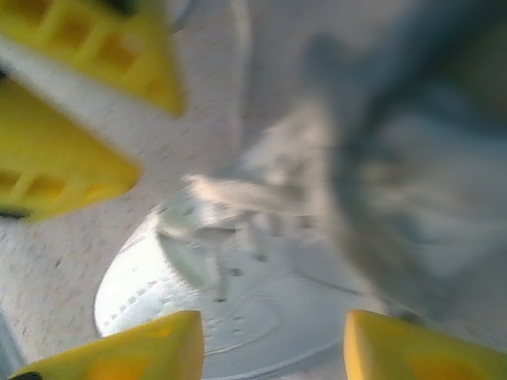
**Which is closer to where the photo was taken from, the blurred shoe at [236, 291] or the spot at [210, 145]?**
blurred shoe at [236, 291]

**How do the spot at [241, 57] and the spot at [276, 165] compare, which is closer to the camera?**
spot at [276, 165]

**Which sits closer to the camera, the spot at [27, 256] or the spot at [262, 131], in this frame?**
spot at [262, 131]

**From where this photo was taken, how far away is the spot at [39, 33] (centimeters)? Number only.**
9.9

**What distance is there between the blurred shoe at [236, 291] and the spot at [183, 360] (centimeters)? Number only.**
7.4

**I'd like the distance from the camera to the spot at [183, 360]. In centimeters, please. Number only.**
7.8

